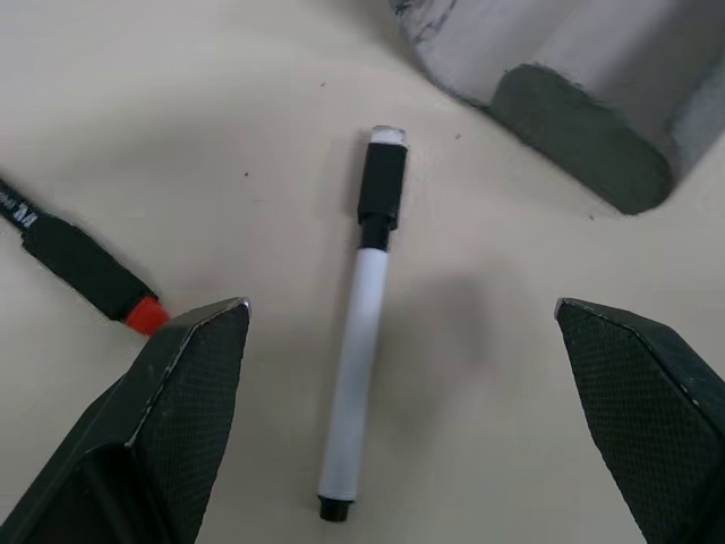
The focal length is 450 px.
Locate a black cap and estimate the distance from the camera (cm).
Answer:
(382, 181), 13.1 cm

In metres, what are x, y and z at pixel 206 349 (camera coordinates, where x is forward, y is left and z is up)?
(0.077, 0.027, -0.013)

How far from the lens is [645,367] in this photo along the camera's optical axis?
0.231ft

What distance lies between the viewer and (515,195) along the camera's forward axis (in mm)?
143

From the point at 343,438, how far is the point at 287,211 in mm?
71

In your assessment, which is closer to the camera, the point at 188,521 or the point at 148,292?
the point at 188,521

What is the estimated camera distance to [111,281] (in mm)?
129

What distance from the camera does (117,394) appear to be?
0.206 ft

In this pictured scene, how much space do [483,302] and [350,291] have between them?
0.04 meters

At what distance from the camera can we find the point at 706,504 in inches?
2.47

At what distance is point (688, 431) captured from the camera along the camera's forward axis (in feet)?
0.20

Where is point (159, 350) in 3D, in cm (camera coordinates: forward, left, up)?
(7.0, 3.2, -1.2)

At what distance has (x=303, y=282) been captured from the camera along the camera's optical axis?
136 millimetres

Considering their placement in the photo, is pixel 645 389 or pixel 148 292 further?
pixel 148 292

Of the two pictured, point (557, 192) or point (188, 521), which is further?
point (557, 192)

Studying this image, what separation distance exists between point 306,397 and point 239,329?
40 millimetres

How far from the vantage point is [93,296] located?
4.98 inches
